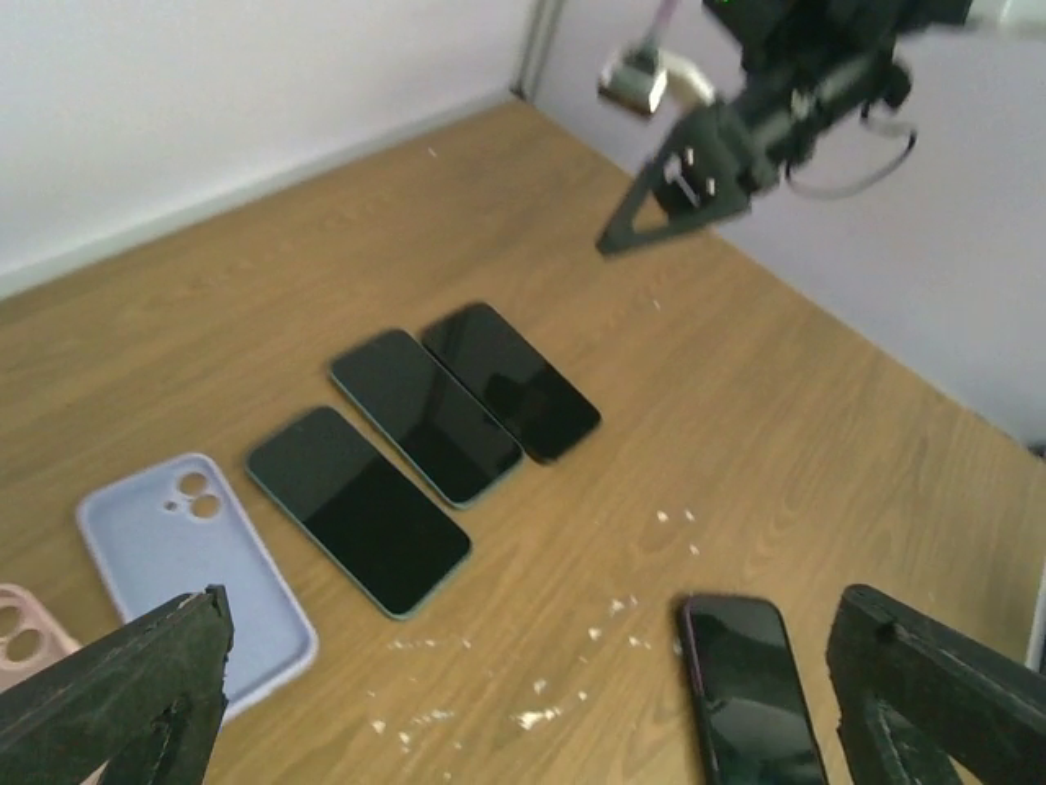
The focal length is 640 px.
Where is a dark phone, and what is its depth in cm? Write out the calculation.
Position in the image: (540, 408)
Endpoints: (451, 316), (575, 444)
Size in the image = sqrt((575 - 451)**2 + (444 - 316)**2) = 178 px
Physical size ~ 14.4 cm
Distance = focal length * physical size / size in the image = 640 * 14.4 / 178 = 51.8 cm
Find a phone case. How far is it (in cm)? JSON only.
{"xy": [169, 532], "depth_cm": 36.6}
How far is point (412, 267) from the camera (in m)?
0.553
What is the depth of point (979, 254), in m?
0.614
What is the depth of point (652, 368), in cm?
55.4
